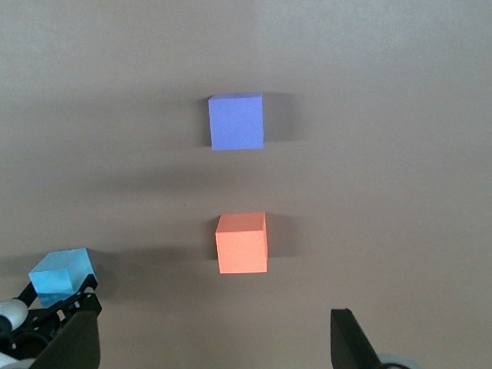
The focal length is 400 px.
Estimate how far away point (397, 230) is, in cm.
54.8
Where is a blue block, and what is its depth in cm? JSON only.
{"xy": [60, 274], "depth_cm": 53.4}
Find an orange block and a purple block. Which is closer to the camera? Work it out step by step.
Orange block: pixel (240, 244), depth ≈ 50.7 cm
Purple block: pixel (235, 121), depth ≈ 45.6 cm
Comparison: 45.6 < 50.7
Answer: purple block
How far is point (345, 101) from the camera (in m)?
0.498
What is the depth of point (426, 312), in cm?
58.5
